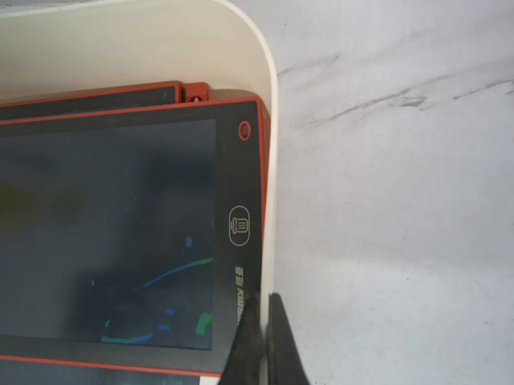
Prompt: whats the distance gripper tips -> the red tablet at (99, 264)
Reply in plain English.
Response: Something like 106 mm.

